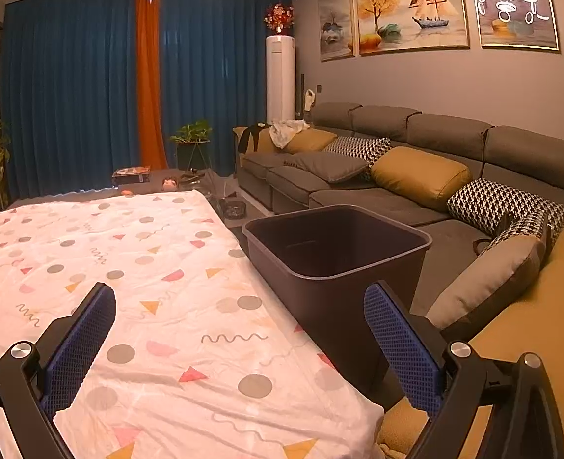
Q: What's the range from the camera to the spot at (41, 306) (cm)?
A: It's 30.5 centimeters away.
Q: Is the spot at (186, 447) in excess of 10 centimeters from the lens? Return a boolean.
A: true
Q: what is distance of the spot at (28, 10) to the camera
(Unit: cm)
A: Close to 178.5 centimeters.
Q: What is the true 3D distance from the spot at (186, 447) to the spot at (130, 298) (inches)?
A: I get 9.1 inches.
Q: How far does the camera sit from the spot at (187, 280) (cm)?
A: The spot at (187, 280) sits about 41.6 centimeters away.
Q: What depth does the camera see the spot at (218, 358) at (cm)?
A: I'd say 28.8 centimeters.
